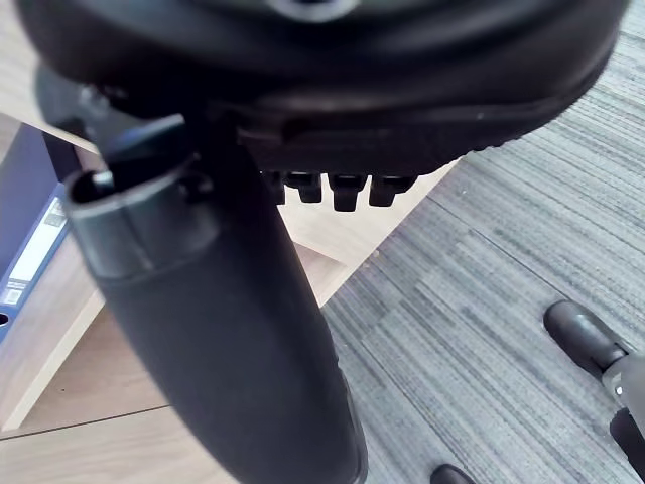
- the white label @ (32, 243) depth (from camera): 37.8 cm
- line length point (369, 113) to the white label @ (32, 243): 50.1 cm
- point (62, 180) → point (607, 277) length: 78.7 cm
- camera-to-point (443, 387) distance: 56.1 cm
- greater camera distance (point (369, 113), point (53, 247)): point (53, 247)
- point (607, 277) depth value: 48.5 cm
- deeper of point (463, 401) and point (62, 180): point (463, 401)
